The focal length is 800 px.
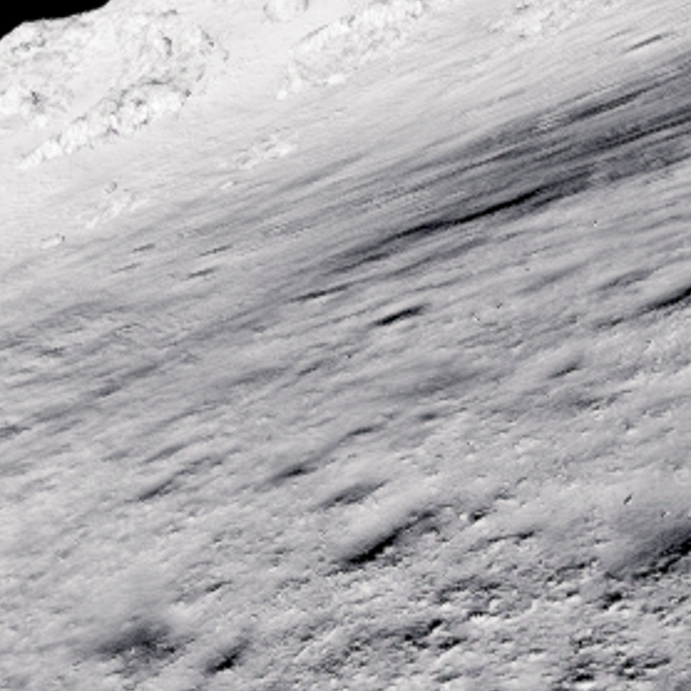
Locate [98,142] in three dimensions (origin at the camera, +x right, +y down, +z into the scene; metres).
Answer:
(-15.56, -12.41, 49.64)

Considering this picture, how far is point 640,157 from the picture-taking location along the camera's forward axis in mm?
15251

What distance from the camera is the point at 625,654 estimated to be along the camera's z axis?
4293mm

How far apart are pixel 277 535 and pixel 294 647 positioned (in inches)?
67.2

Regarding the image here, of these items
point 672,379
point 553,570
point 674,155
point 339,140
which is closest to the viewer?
point 553,570

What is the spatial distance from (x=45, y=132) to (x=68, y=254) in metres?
20.9

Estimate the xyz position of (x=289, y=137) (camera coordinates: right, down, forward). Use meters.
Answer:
(-3.08, -9.92, 40.95)

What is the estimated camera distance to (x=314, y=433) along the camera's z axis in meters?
8.89

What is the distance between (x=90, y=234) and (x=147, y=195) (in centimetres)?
404

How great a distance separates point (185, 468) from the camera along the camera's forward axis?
9.69 m

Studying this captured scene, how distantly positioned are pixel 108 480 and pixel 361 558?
217 inches

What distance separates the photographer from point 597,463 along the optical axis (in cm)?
607

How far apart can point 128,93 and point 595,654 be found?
2140 inches

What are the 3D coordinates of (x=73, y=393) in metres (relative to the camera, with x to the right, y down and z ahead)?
(-5.65, 0.99, 15.77)

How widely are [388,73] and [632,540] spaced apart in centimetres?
4111

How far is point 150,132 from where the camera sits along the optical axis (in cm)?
4882

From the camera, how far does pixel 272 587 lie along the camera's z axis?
20.8 feet

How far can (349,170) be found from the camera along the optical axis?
31.5 metres

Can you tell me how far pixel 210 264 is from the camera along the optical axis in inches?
932

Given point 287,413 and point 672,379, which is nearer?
point 672,379

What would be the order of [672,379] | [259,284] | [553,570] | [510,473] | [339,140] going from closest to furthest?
[553,570], [510,473], [672,379], [259,284], [339,140]

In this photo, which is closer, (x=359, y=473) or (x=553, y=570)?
(x=553, y=570)

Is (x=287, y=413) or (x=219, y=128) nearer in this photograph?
(x=287, y=413)
